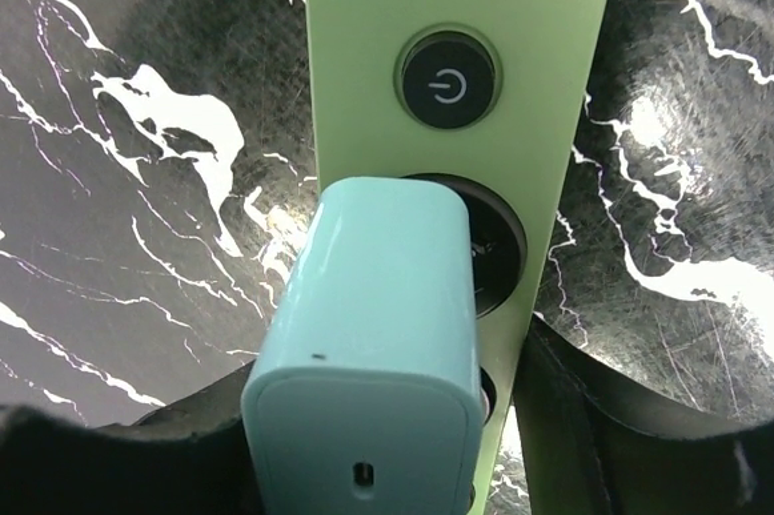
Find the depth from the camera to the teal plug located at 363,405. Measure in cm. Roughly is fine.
About 7 centimeters.
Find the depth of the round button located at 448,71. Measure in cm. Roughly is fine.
About 9 centimeters.
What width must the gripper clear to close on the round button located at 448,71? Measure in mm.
About 16 millimeters.
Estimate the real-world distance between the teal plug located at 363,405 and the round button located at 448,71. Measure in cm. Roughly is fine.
About 6 centimeters.
